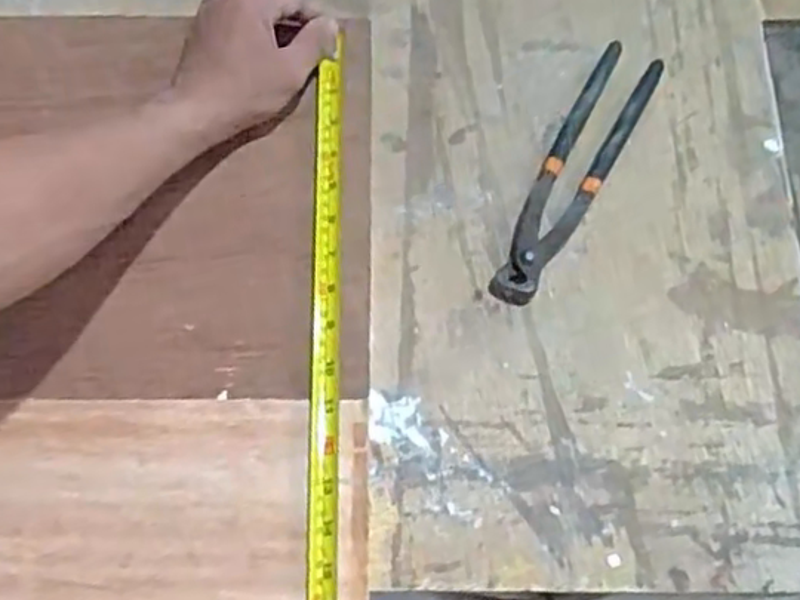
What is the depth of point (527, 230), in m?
0.61
